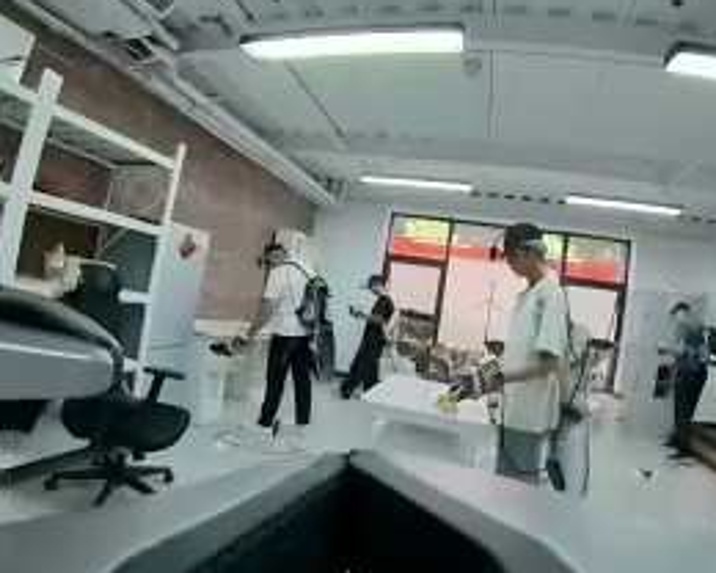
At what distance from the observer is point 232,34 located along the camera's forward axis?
1902mm

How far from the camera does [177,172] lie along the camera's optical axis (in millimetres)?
2370

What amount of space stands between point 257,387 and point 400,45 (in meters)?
3.433

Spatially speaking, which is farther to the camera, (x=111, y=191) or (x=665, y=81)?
(x=111, y=191)

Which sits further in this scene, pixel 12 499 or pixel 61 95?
pixel 61 95

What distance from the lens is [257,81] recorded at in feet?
10.325

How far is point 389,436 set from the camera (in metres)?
2.078

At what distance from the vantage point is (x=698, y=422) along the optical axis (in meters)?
4.205

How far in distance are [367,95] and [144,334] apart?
8.024 feet

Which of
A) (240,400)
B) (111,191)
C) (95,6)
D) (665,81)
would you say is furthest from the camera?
(240,400)

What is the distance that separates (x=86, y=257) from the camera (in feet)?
8.278

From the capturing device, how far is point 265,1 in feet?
6.870

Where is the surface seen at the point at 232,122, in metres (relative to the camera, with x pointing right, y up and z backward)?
(-1.025, 1.330, -3.146)

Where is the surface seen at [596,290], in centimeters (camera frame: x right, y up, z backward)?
(287.5, -8.3, -465.5)

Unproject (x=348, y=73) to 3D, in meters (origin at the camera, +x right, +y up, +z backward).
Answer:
(-0.068, 1.583, -2.847)

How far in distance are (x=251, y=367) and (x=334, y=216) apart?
2203 mm

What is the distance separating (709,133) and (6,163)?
15.876ft

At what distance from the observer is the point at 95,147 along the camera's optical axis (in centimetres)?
214.5

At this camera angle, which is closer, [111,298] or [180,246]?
[111,298]

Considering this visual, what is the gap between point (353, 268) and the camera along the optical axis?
5.072 metres

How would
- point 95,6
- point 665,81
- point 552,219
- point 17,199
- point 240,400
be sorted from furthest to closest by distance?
point 552,219, point 240,400, point 665,81, point 95,6, point 17,199

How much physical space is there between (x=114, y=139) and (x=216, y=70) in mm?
1461

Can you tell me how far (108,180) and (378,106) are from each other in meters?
2.225
